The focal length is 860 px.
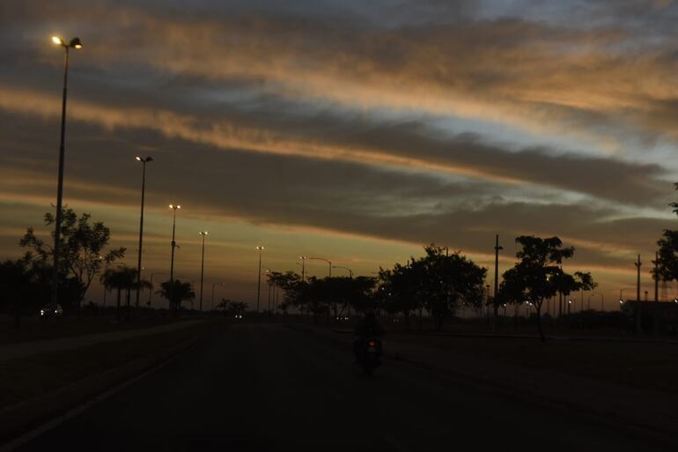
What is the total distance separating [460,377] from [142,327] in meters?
46.8

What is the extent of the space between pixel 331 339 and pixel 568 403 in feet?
130

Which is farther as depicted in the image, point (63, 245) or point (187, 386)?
point (63, 245)

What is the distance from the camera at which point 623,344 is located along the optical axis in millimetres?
54594

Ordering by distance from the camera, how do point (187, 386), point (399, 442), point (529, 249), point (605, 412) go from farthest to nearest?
point (529, 249) → point (187, 386) → point (605, 412) → point (399, 442)

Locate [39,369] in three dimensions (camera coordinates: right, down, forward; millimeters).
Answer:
(-7289, 3489, 20844)

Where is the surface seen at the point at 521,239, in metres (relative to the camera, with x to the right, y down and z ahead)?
(11.21, 0.81, 52.62)

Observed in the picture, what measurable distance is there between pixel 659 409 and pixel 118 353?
19652 mm

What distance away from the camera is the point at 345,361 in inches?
1303

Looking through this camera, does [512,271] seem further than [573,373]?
Yes

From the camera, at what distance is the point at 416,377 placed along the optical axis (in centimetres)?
2566

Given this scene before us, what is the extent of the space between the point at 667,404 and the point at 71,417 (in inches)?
472

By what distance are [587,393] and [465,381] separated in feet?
16.6

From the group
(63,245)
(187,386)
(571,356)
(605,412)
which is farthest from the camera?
(63,245)

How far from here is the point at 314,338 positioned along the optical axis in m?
59.5

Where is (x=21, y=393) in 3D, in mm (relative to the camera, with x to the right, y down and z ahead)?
(-5947, 3134, 16062)

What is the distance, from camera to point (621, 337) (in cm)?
7906

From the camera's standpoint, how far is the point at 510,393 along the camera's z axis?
21.1 m

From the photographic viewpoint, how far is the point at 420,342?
175 feet

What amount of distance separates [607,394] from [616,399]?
4.07 ft

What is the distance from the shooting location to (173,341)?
44938 millimetres

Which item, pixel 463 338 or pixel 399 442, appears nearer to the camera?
pixel 399 442

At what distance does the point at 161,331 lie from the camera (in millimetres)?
60531
